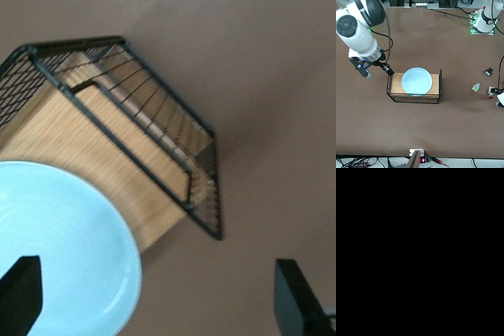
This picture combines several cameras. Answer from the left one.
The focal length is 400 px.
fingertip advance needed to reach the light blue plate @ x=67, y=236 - 0.15 m
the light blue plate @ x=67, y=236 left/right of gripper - Left
